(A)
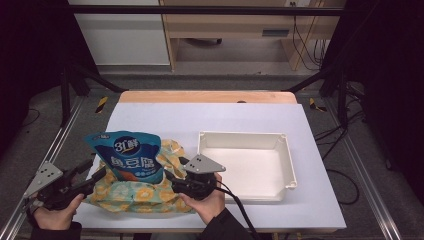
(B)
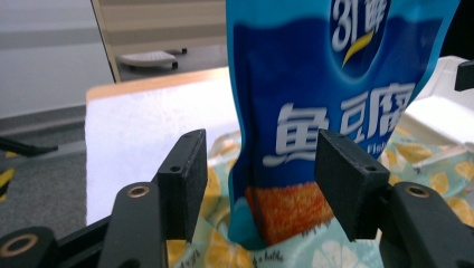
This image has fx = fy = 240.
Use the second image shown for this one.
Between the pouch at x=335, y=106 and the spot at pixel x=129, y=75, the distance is 1956 millimeters.
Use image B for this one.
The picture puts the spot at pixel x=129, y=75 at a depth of 1839 millimeters.
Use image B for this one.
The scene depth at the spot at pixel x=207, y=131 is 375 millimeters.
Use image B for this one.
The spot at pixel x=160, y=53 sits 1940 millimeters from the camera.
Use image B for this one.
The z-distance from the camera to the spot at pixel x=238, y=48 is 112 millimeters.
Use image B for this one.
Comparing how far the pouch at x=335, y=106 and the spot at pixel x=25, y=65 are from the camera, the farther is the spot at pixel x=25, y=65.
